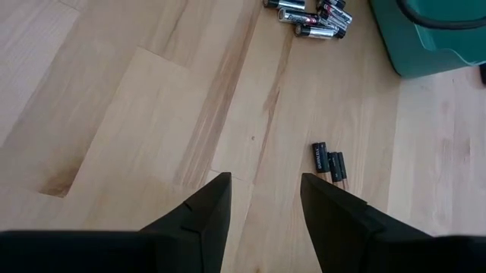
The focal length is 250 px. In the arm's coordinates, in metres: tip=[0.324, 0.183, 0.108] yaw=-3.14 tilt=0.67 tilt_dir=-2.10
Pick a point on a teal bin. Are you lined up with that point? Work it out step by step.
Teal bin: pixel (429, 51)
Where the gripper would land if lowered vertically: (206, 185)
Offset right in the image ≈ 0.264 m
Offset up in the image ≈ 0.165 m
Image right, in the arm's axes = (cos(yaw), sin(yaw)) = (cos(-3.14), sin(-3.14)) = (-1.000, -0.002)
Image up, in the arm's axes = (-sin(yaw), cos(yaw)) = (0.002, -1.000)
Move = offset right · image right + offset up · image up = 0.264 · (-1.000, -0.002) + 0.165 · (0.002, -1.000) = (-0.264, -0.166) m
Target = tip + move = (0.324, 0.183) + (-0.264, -0.166) = (0.060, 0.017) m
Length of the move = √((-0.264)² + (-0.166)²) = 0.312 m
Lined up (within 0.02 m)? 0.312 ≥ 0.02, so no
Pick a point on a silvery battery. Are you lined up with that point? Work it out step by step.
Silvery battery: pixel (321, 32)
Where the gripper would land if lowered vertically: (206, 185)
Offset right in the image ≈ 0.130 m
Offset up in the image ≈ 0.180 m
Image right, in the arm's axes = (cos(yaw), sin(yaw)) = (cos(-3.14), sin(-3.14)) = (-1.000, -0.002)
Image up, in the arm's axes = (-sin(yaw), cos(yaw)) = (0.002, -1.000)
Move = offset right · image right + offset up · image up = 0.130 · (-1.000, -0.002) + 0.180 · (0.002, -1.000) = (-0.130, -0.180) m
Target = tip + move = (0.324, 0.183) + (-0.130, -0.180) = (0.194, 0.003) m
Length of the move = √((-0.130)² + (-0.180)²) = 0.222 m
Lined up (within 0.02 m)? 0.222 ≥ 0.02, so no
